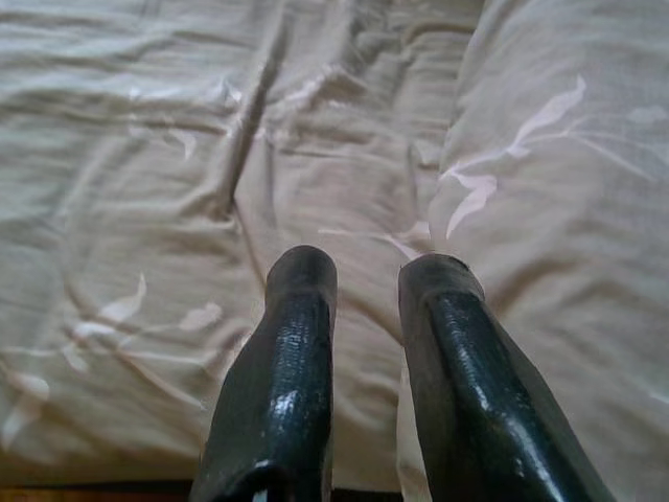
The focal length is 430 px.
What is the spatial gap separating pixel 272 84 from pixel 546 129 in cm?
25.9

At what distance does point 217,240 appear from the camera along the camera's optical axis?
33.8cm

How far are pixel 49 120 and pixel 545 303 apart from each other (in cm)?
42.1

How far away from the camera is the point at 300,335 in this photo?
0.212 feet

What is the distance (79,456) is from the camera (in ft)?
0.933

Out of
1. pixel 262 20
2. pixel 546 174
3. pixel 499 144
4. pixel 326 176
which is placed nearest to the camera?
pixel 546 174

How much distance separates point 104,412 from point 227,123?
257 millimetres

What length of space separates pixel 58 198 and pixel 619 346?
404 millimetres

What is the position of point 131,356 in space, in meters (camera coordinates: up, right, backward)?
(-0.073, -0.144, -0.292)

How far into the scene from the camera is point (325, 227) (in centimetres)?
35.1

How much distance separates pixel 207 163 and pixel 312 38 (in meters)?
0.197

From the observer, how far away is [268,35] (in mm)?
451

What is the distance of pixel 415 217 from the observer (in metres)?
0.363

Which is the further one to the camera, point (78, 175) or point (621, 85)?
point (78, 175)

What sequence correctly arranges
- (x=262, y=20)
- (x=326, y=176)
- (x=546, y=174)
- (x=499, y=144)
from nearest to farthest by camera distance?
(x=546, y=174), (x=499, y=144), (x=326, y=176), (x=262, y=20)

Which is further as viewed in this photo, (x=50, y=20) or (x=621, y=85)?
(x=50, y=20)

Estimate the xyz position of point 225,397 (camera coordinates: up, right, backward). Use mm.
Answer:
(-22, -17, -63)

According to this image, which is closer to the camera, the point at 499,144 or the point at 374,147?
the point at 499,144

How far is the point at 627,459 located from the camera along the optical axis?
0.197m

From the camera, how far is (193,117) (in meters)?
0.388

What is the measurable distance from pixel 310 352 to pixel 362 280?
268 mm

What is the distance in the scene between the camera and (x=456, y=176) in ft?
1.120

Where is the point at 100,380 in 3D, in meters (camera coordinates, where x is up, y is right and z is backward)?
(-0.088, -0.163, -0.286)
